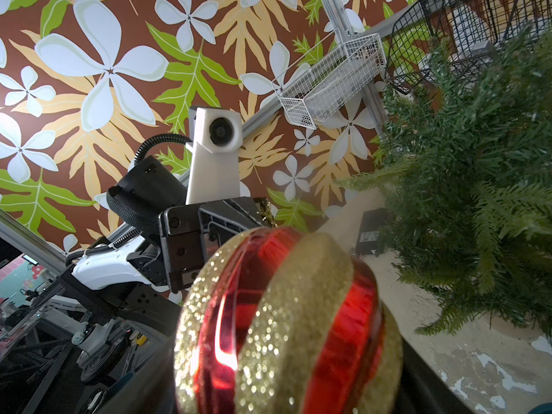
In camera coordinates, the spot at pixel [210, 125] has a depth of 185mm.
From the lens, the spot at pixel [404, 129] is about 266mm away.
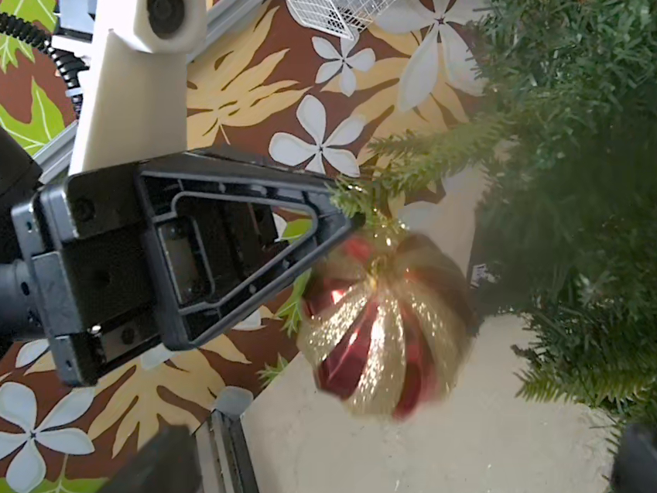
In camera coordinates, the spot at pixel [15, 114] has a depth of 636mm.
From the lens, the spot at pixel [265, 80] is about 720mm away.
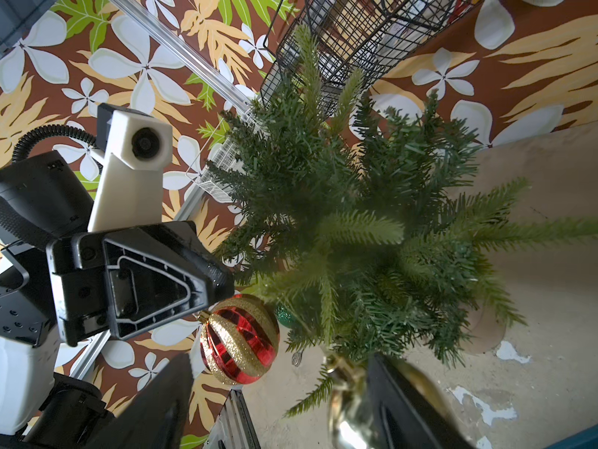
In camera coordinates, the spot at pixel [8, 225] has a depth of 168mm.
From the lens, the spot at pixel [65, 198] is about 187mm away.
